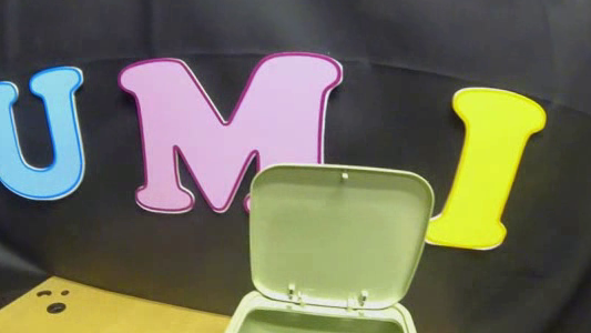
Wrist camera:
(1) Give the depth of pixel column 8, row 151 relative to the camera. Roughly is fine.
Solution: About 23 inches
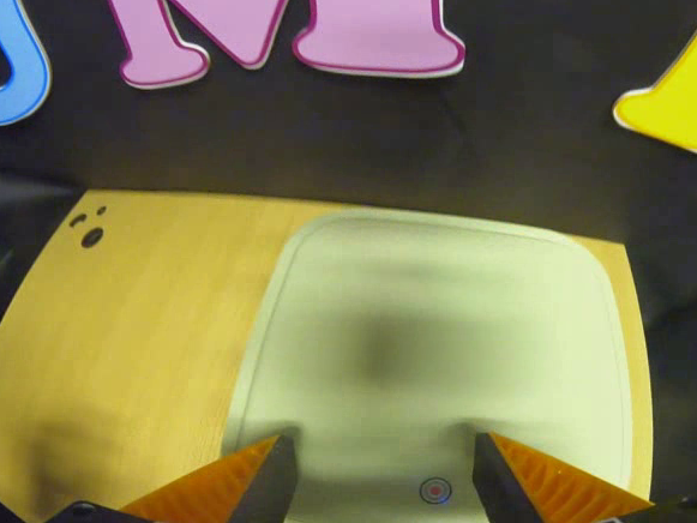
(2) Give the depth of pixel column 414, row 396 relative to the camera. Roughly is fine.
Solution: About 7 inches
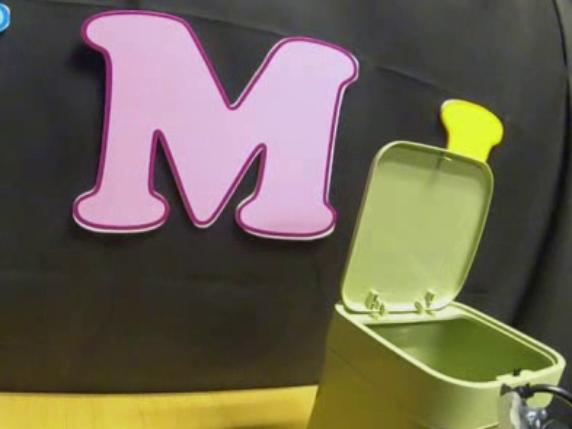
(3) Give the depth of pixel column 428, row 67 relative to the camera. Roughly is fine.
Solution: About 26 inches
